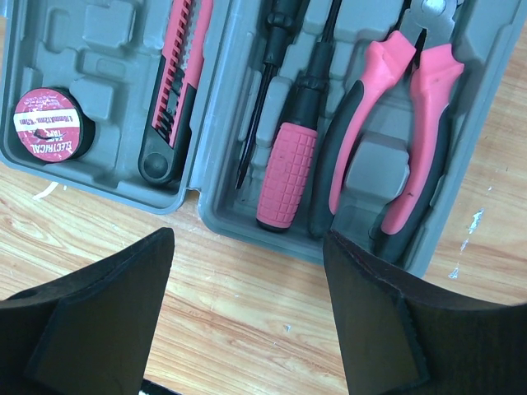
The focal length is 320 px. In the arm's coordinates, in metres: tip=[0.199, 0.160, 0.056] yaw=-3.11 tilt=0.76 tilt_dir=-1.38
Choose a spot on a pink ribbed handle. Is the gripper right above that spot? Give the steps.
Pink ribbed handle: at (291, 154)
Going straight down, the gripper lands at: (255, 227)
Offset right in the picture: about 0.019 m
Offset up in the picture: about 0.038 m
Picture right, in the arm's axes = (cos(yaw), sin(yaw)) = (cos(-3.11), sin(-3.11)) = (-1.000, -0.032)
Picture up, in the arm's axes = (-sin(yaw), cos(yaw)) = (0.032, -1.000)
Move = offset right * picture right + offset up * picture up = 0.019 * (-1.000, -0.032) + 0.038 * (0.032, -1.000) = (-0.018, -0.039) m
New position = tip + move = (0.199, 0.160) + (-0.018, -0.039) = (0.181, 0.121) m
Length of the move = sqrt((-0.018)^2 + (-0.039)^2) = 0.043 m
Lined up (within 0.02 m)? 0.043 >= 0.02, so no
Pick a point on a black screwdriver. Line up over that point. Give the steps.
Black screwdriver: at (281, 20)
Going straight down, the gripper lands at: (255, 227)
Offset right in the picture: about 0.013 m
Offset up in the picture: about 0.103 m
Picture right, in the arm's axes = (cos(yaw), sin(yaw)) = (cos(-3.11), sin(-3.11)) = (-1.000, -0.032)
Picture up, in the arm's axes = (-sin(yaw), cos(yaw)) = (0.032, -1.000)
Move = offset right * picture right + offset up * picture up = 0.013 * (-1.000, -0.032) + 0.103 * (0.032, -1.000) = (-0.010, -0.103) m
New position = tip + move = (0.199, 0.160) + (-0.010, -0.103) = (0.189, 0.057) m
Length of the move = sqrt((-0.010)^2 + (-0.103)^2) = 0.103 m
Lined up before the move (within 0.02 m)? 0.103 >= 0.02, so no
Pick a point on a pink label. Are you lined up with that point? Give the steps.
Pink label: at (46, 121)
Going straight down, the gripper lands at: (255, 227)
Offset right in the picture: about -0.123 m
Offset up in the picture: about 0.058 m
Picture right, in the arm's axes = (cos(yaw), sin(yaw)) = (cos(-3.11), sin(-3.11)) = (-1.000, -0.032)
Picture up, in the arm's axes = (-sin(yaw), cos(yaw)) = (0.032, -1.000)
Move = offset right * picture right + offset up * picture up = -0.123 * (-1.000, -0.032) + 0.058 * (0.032, -1.000) = (0.125, -0.054) m
New position = tip + move = (0.199, 0.160) + (0.125, -0.054) = (0.324, 0.106) m
Length of the move = sqrt(0.125^2 + (-0.054)^2) = 0.136 m
Lined up (within 0.02 m)? 0.136 >= 0.02, so no
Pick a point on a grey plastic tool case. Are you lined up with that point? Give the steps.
Grey plastic tool case: at (107, 62)
Going straight down, the gripper lands at: (255, 227)
Offset right in the picture: about -0.089 m
Offset up in the picture: about 0.092 m
Picture right, in the arm's axes = (cos(yaw), sin(yaw)) = (cos(-3.11), sin(-3.11)) = (-1.000, -0.032)
Picture up, in the arm's axes = (-sin(yaw), cos(yaw)) = (0.032, -1.000)
Move = offset right * picture right + offset up * picture up = -0.089 * (-1.000, -0.032) + 0.092 * (0.032, -1.000) = (0.092, -0.089) m
New position = tip + move = (0.199, 0.160) + (0.092, -0.089) = (0.291, 0.071) m
Length of the move = sqrt(0.092^2 + (-0.089)^2) = 0.128 m
Lined up (within 0.02 m)? 0.128 >= 0.02, so no
